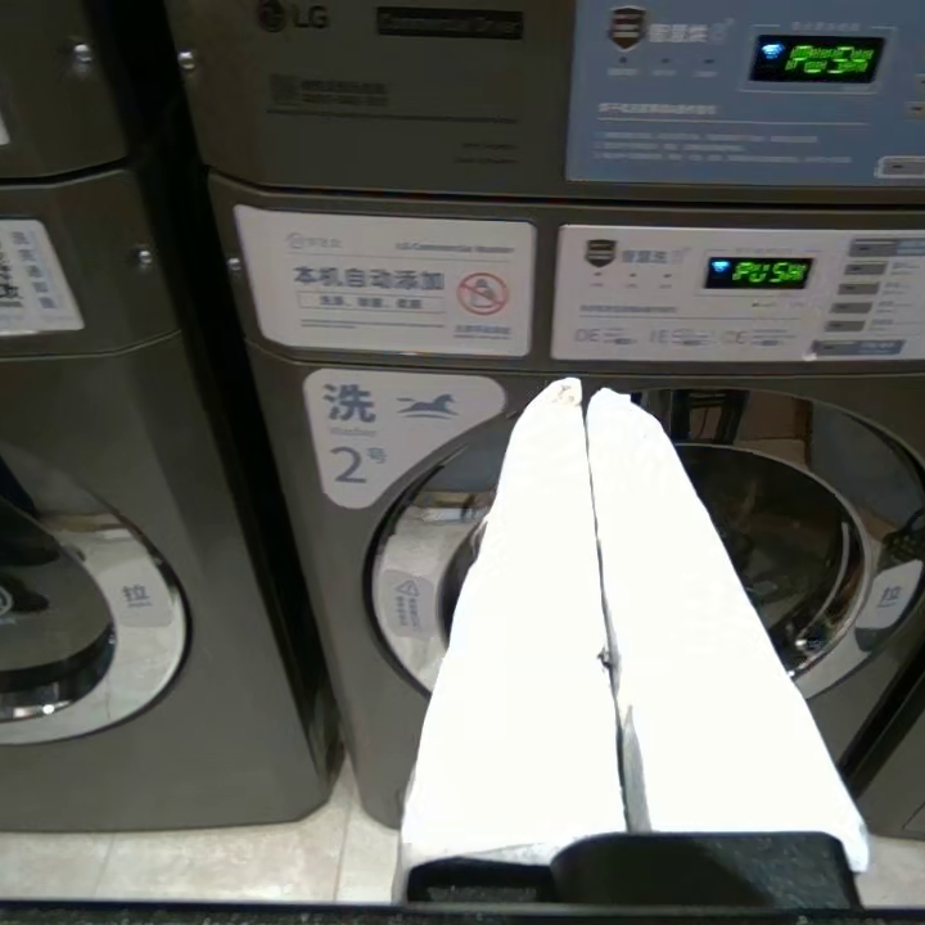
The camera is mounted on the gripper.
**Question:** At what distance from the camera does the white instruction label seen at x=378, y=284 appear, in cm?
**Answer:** 56.1 cm

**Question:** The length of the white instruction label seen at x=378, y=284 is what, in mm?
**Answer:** 191 mm

